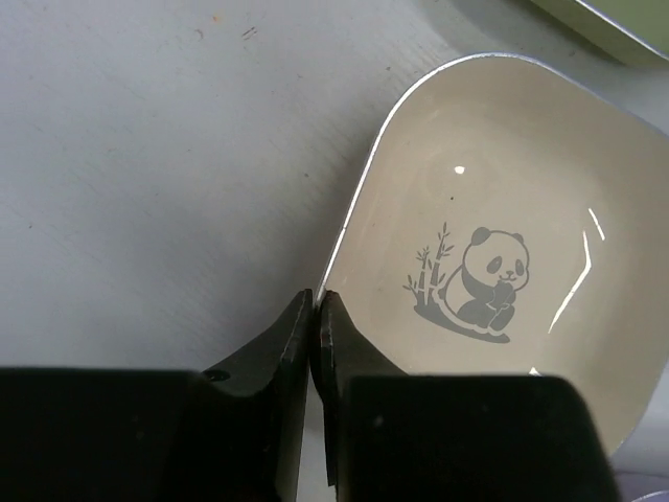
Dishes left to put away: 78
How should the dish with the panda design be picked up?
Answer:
Grip its rim gently and keep it level.
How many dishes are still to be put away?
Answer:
78 dishes
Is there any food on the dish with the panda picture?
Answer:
No, the dish is empty.
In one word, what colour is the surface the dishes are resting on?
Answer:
Grey
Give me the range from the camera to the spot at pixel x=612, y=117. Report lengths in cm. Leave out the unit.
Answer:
16.9
